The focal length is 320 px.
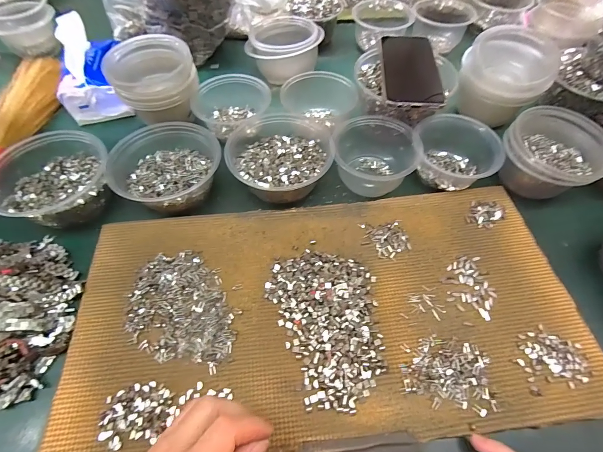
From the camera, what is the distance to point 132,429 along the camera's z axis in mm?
273

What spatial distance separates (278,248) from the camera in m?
0.381

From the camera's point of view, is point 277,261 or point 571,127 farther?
point 571,127

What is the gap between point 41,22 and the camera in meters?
0.578

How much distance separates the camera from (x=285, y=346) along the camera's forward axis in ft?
1.026

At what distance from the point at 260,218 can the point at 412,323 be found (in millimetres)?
214

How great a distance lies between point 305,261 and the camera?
1.182ft

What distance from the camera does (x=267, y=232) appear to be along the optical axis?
0.392 meters

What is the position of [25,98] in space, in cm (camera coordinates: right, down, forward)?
(-41.6, -19.3, 47.5)

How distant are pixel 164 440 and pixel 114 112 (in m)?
0.490

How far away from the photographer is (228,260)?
371 mm

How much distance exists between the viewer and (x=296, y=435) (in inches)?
10.81

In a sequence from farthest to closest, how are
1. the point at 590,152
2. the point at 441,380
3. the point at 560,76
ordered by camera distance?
the point at 560,76 > the point at 590,152 > the point at 441,380

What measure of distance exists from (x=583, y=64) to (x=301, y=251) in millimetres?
512

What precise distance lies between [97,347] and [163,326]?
64 millimetres

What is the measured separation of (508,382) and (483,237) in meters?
0.164

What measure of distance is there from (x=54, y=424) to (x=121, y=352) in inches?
2.84

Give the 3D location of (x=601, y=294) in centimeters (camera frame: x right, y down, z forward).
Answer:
(34.9, 7.9, 36.6)

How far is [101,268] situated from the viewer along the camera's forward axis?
0.366 meters

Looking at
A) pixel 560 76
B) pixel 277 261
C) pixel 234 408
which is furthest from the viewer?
pixel 560 76

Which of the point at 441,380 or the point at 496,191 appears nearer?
the point at 441,380

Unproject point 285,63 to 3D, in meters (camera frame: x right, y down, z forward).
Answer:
(-0.027, -0.281, 0.547)

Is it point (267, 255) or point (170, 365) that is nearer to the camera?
point (170, 365)
